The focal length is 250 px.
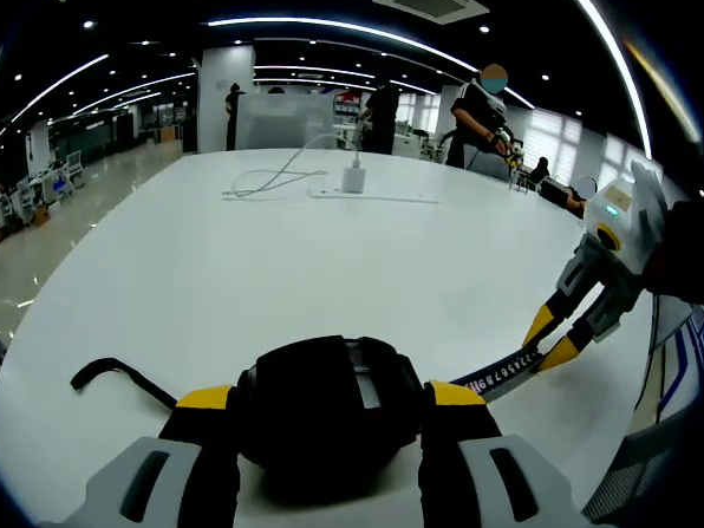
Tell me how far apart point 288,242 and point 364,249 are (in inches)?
3.90

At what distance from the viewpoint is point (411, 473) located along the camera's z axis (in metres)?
0.112

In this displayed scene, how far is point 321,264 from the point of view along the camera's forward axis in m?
0.285

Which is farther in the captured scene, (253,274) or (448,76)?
(448,76)

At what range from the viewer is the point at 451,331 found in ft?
0.732

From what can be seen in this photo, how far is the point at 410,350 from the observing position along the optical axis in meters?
0.200

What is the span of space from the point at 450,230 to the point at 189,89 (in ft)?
17.785

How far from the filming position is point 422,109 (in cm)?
535.8

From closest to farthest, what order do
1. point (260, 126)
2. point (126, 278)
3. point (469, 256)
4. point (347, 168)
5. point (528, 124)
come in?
point (126, 278) < point (469, 256) < point (347, 168) < point (260, 126) < point (528, 124)

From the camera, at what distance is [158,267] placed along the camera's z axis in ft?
0.762

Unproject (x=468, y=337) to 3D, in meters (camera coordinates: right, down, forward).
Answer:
(0.115, 0.070, 0.219)

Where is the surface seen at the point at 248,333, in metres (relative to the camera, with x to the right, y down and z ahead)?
(-0.085, 0.057, 0.187)

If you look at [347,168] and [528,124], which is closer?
[347,168]

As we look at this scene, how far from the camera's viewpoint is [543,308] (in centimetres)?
18.8

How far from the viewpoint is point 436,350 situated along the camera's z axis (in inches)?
7.97

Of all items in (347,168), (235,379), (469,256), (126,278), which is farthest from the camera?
(347,168)

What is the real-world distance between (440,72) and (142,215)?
6629 millimetres

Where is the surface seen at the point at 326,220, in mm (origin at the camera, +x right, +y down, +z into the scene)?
(-40, -69, 388)

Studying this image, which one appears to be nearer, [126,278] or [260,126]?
[126,278]

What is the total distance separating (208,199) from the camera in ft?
1.367

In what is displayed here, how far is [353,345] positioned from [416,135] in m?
5.801

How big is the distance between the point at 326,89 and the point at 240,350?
21.750ft

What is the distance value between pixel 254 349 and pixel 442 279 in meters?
0.227
